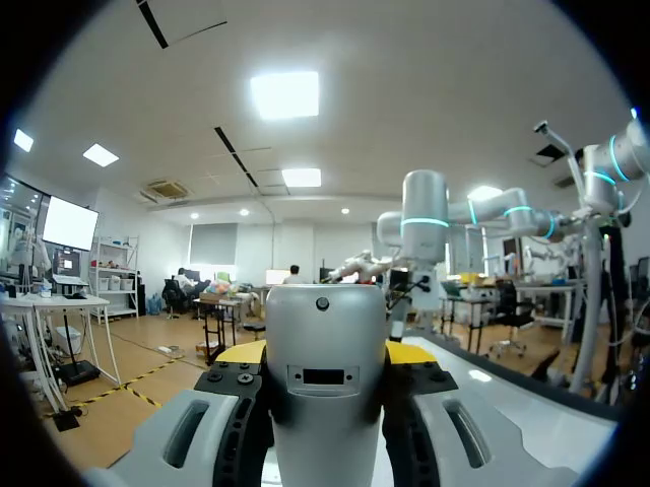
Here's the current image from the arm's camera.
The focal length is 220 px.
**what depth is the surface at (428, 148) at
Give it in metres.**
2.46m

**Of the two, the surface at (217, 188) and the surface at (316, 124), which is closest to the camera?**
the surface at (316, 124)

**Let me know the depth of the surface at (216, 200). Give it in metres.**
3.96m

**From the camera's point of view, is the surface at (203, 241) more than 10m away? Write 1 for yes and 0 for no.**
0

